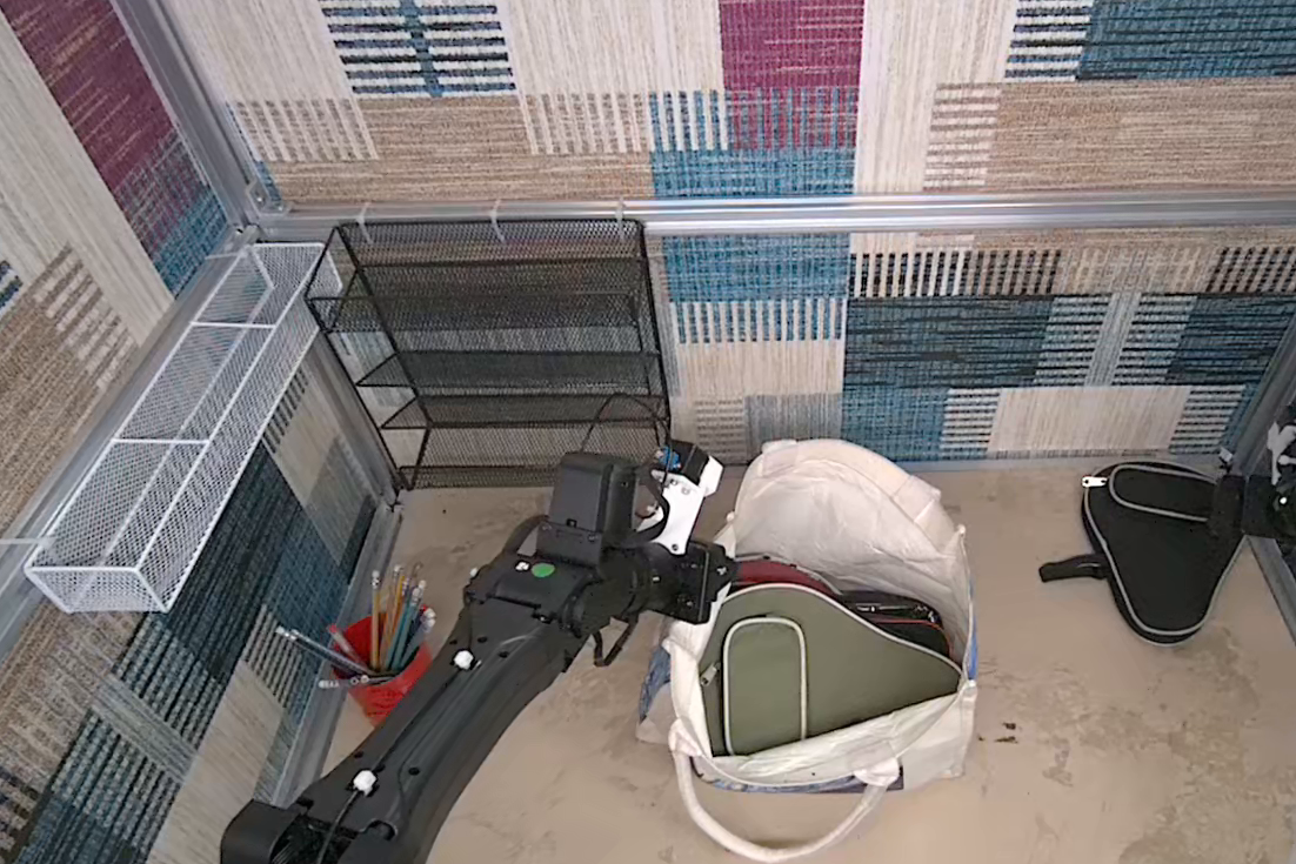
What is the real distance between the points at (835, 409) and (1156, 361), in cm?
41.9
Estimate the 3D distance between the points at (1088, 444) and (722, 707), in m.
0.707
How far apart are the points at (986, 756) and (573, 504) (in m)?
0.554
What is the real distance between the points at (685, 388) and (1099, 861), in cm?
74.1
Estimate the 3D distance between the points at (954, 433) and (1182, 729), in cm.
48.8
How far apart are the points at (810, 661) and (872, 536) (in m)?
0.136
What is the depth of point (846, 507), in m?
0.910
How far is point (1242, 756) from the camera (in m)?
0.959
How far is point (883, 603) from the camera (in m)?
0.950
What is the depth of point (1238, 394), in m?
1.189
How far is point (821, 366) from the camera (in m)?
1.149
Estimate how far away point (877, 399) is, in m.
1.192
